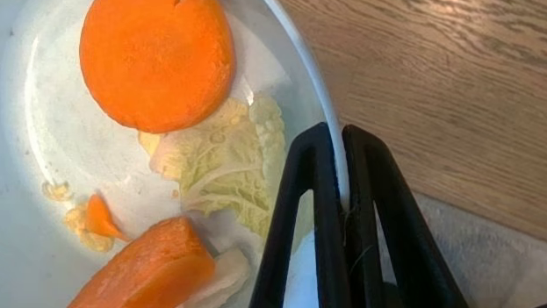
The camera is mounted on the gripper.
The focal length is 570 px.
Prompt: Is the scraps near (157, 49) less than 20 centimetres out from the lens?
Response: yes

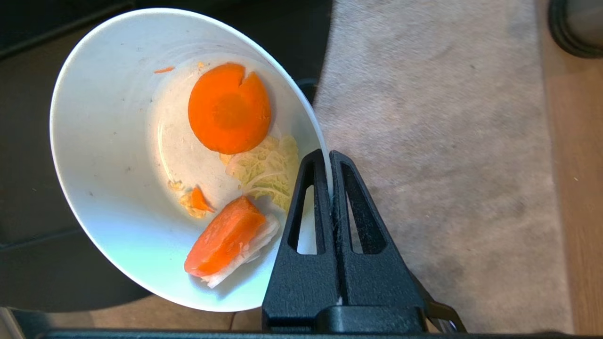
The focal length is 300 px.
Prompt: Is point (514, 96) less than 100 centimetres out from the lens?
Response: yes

